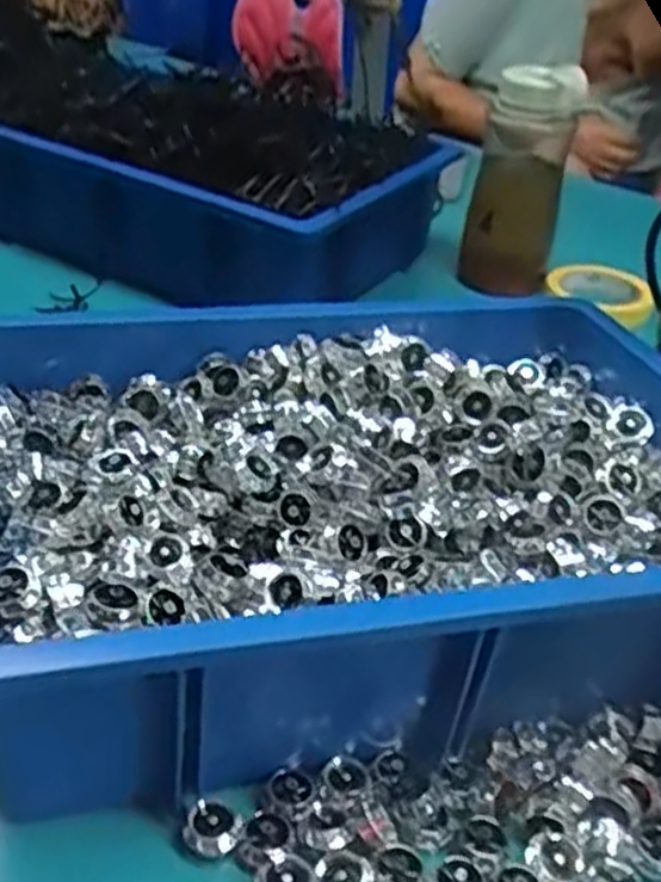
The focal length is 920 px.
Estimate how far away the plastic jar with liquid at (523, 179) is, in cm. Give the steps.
Edges: (548, 65), (493, 294)
Actual size ~ 22.8 cm
Apparent size = sqrt((548 - 493)**2 + (294 - 65)**2) = 236 px
Distance = focal length * actual size / apparent size = 920 * 22.8 / 236 = 88.9 cm
